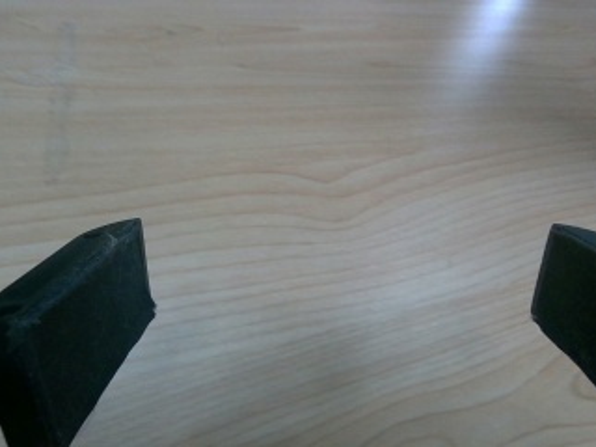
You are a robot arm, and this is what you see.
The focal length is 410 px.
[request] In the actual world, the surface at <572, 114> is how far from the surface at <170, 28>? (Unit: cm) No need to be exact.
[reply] about 28 centimetres
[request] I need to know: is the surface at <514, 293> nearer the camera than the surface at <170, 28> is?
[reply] yep
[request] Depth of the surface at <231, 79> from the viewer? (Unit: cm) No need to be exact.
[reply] about 25 centimetres
